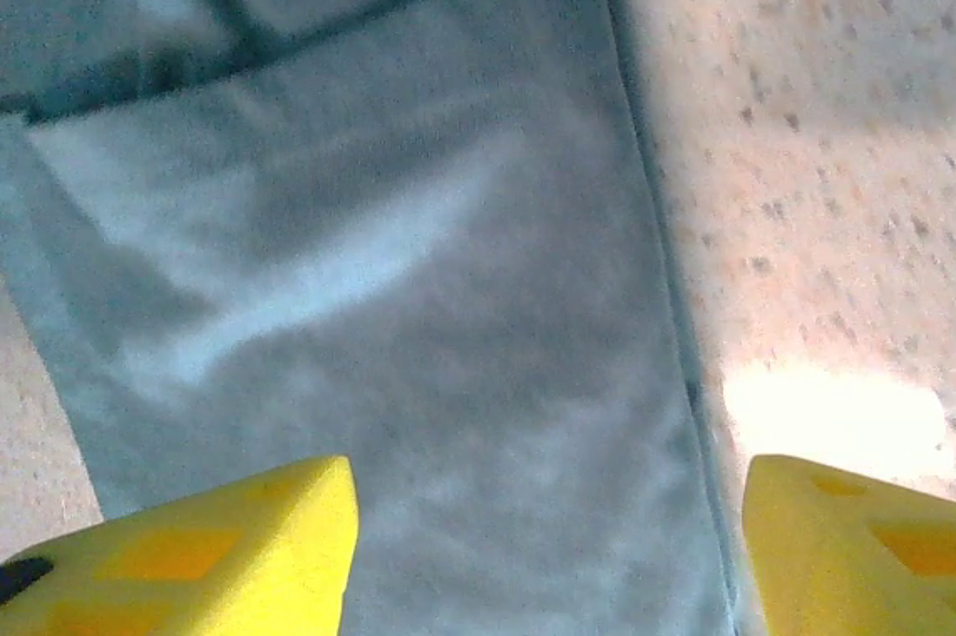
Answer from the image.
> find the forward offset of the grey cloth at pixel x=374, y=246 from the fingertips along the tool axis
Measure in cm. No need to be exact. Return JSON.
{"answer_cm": 7}
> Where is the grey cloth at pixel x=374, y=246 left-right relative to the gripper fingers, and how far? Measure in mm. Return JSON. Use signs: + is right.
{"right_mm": -39}
